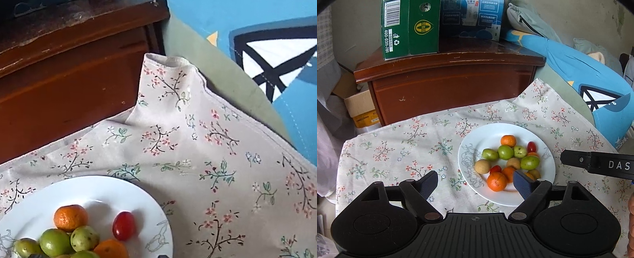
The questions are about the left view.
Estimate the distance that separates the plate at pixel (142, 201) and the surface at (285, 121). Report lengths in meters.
0.162
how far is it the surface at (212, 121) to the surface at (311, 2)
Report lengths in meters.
0.175
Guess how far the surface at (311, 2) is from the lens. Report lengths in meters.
0.164
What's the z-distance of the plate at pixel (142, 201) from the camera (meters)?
0.300
